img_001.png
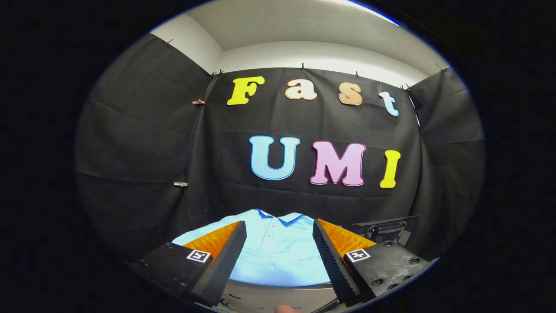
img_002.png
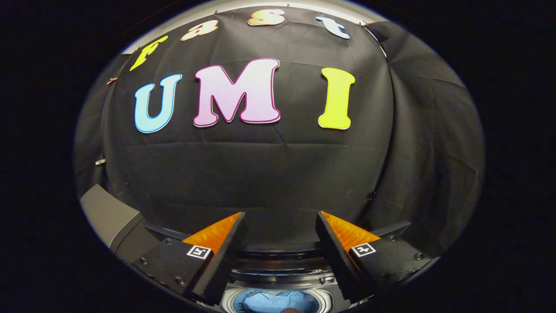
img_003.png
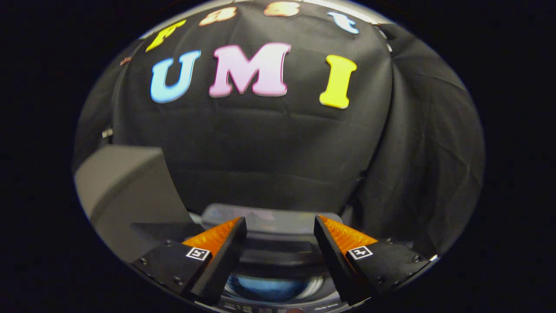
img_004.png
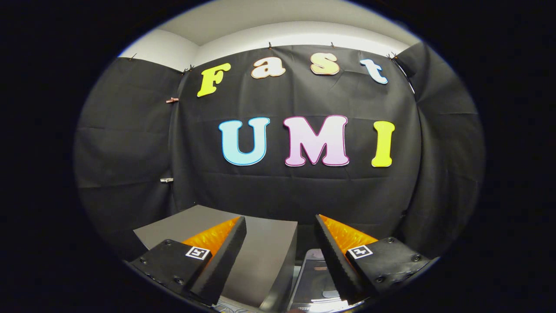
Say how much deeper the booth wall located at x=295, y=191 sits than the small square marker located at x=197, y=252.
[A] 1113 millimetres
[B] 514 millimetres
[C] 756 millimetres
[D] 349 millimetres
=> C
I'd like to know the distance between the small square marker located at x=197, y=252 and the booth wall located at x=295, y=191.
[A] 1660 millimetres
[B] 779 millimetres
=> B
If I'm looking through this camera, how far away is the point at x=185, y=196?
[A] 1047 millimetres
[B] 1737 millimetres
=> A
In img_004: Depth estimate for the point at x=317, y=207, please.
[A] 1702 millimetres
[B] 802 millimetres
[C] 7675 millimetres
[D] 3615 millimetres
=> B
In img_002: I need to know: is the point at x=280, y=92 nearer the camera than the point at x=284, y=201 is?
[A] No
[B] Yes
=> B
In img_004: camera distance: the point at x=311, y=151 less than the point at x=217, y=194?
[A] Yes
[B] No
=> A
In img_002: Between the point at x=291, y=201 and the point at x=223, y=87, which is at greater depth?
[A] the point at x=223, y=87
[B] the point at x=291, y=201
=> B
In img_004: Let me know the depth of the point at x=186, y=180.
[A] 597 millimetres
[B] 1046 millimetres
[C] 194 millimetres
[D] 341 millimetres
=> B
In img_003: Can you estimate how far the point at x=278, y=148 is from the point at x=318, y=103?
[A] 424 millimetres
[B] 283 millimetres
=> B
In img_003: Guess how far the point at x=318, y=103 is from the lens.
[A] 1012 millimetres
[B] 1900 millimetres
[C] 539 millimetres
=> C
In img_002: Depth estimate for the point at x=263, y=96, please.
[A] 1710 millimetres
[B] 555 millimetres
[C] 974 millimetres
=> B
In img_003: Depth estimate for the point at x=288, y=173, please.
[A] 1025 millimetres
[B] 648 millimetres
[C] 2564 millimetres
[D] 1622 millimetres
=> B
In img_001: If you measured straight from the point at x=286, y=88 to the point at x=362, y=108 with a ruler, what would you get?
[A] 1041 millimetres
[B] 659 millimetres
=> B
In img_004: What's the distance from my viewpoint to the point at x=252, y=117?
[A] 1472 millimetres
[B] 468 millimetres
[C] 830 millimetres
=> C
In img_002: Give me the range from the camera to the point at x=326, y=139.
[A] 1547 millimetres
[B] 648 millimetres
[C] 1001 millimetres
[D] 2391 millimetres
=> B
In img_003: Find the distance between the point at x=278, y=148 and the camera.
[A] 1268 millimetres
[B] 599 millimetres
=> B
